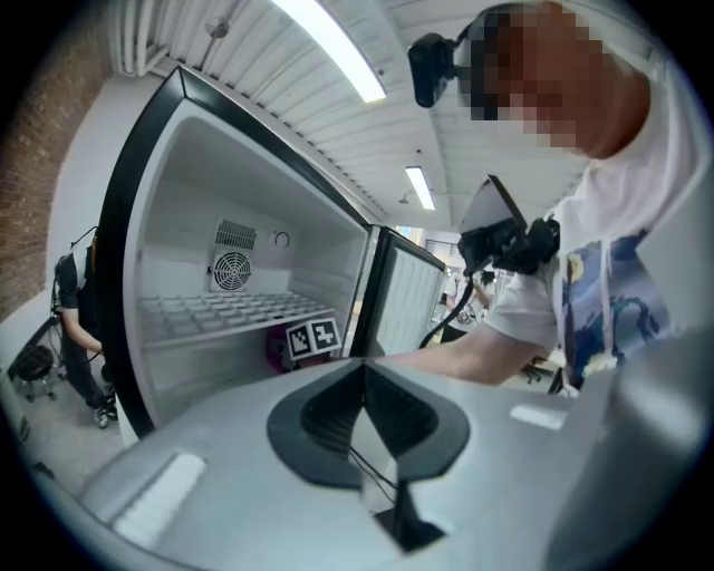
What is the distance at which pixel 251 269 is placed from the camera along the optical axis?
12.83 inches

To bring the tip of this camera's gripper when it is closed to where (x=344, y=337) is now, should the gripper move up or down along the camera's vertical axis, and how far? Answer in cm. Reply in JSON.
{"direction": "down", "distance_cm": 8.1}

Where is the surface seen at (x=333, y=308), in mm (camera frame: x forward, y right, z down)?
(371, -58, 68)

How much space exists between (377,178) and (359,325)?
10.073ft

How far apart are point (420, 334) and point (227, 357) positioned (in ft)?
1.943

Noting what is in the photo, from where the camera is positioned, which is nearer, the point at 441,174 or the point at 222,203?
the point at 222,203

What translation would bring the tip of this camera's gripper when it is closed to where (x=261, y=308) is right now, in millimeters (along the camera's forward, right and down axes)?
(150, -173, -2)

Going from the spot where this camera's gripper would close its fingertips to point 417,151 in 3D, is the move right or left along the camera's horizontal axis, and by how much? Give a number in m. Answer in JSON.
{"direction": "right", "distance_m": 0.751}

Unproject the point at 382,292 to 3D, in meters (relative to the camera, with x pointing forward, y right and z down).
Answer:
(0.354, 0.050, 0.031)

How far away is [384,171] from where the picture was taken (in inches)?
96.66

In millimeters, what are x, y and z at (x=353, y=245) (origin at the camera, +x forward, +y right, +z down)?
(358, -12, -71)

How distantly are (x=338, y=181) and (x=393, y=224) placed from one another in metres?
1.864

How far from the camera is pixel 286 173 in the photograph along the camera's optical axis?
0.145 meters

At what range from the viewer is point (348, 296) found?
1.178ft

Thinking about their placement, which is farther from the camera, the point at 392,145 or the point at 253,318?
the point at 392,145

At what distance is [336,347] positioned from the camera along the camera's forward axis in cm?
30.7

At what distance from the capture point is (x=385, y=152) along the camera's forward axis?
1.990 m

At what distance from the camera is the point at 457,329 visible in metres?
1.325

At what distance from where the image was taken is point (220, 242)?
259 mm

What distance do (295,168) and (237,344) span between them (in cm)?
39.7

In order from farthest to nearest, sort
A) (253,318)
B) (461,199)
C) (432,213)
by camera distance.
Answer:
(432,213)
(461,199)
(253,318)

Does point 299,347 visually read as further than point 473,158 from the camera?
No

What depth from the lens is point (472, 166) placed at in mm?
1696

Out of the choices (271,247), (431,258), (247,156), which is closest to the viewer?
(247,156)

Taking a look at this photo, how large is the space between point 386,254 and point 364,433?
0.405 metres

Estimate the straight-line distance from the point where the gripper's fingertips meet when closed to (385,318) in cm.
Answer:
29.7

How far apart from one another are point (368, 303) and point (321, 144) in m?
2.713
